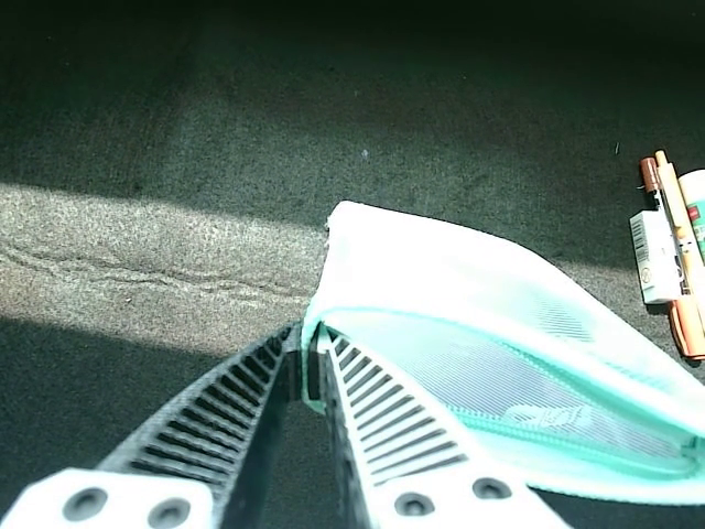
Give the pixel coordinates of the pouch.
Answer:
(463,320)

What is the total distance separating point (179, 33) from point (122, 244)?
150 mm

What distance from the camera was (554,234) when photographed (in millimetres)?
306

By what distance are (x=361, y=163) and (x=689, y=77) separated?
0.233 metres

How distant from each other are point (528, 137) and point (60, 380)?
12.42 inches

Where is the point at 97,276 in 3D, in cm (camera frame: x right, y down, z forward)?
(-15.0, 0.3, 29.0)

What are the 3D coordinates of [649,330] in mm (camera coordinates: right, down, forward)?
(172, 34, 292)

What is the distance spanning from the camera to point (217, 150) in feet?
1.031

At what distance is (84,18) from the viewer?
0.337 m

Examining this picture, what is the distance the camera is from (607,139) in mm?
324

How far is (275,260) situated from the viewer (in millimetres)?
296

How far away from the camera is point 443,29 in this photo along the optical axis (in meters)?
0.343

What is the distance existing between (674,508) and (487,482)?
266 millimetres

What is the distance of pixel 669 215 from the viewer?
12.13 inches

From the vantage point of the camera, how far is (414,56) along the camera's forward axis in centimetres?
33.6
